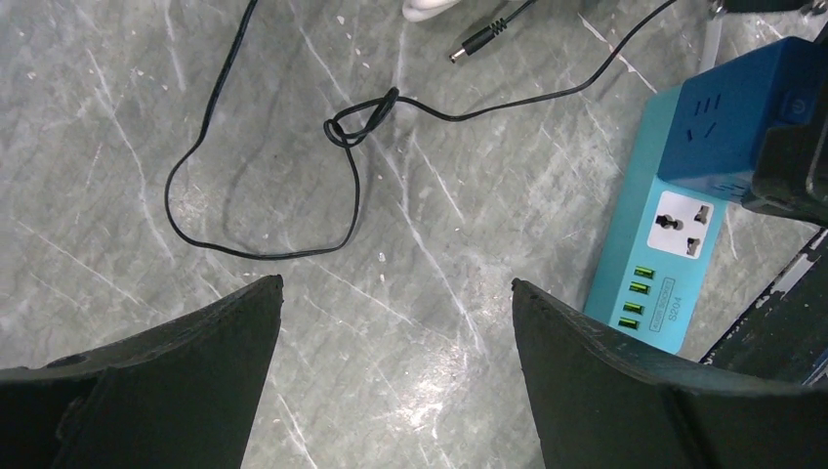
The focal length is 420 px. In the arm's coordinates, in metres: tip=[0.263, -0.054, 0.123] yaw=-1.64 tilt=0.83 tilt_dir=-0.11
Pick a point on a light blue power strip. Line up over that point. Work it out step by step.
Light blue power strip: pixel (665, 282)
Going straight down, the gripper lands at: (395, 254)
Error right in the picture ≈ 0.158 m
Error up in the picture ≈ -0.013 m
Picture right, in the arm's axes = (cos(yaw), sin(yaw)) = (cos(-1.64), sin(-1.64)) = (-0.069, -0.998)
Picture up, in the arm's axes = (-sin(yaw), cos(yaw)) = (0.998, -0.069)
Move = error right × picture right + error up × picture up = 0.158 × (-0.069, -0.998) + (-0.013) × (0.998, -0.069) = (-0.024, -0.157) m
Goal = tip + move = (0.263, -0.054) + (-0.024, -0.157) = (0.239, -0.211) m
Distance to move = √((-0.024)² + (-0.157)²) = 0.159 m
Lined up before moving (within 0.02 m)? 0.159 ≥ 0.02, so no
